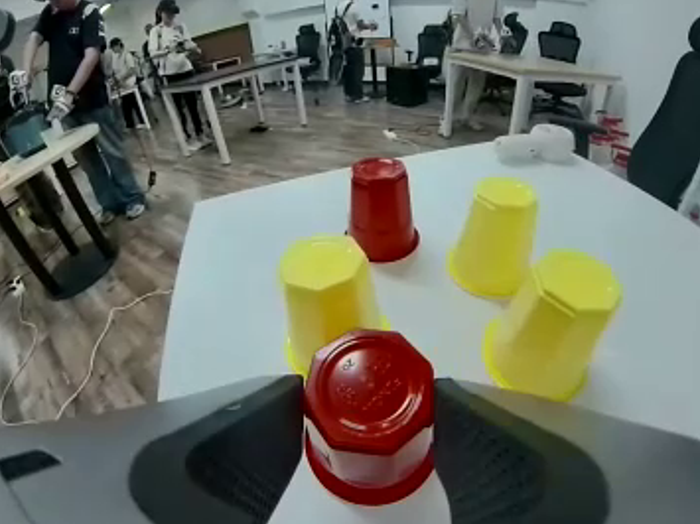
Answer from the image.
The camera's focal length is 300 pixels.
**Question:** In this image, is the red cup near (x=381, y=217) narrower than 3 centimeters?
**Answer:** No.

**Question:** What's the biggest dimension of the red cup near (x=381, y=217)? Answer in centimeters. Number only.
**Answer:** 8.9

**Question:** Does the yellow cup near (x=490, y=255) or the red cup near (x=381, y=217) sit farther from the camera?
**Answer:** red cup

